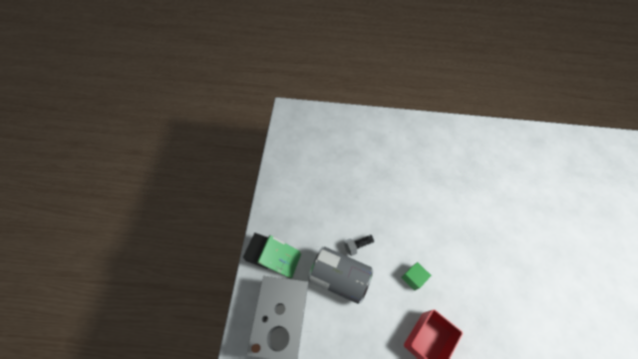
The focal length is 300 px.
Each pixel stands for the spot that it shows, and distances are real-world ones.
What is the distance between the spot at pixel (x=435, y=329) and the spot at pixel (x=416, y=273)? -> 108 mm
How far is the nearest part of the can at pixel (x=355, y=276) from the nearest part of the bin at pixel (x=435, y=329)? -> 105 mm
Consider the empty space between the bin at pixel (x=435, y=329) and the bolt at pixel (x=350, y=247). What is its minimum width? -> 161 mm
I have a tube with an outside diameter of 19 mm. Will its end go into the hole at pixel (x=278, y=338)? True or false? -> true
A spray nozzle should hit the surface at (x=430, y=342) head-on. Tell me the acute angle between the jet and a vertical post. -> 0 deg
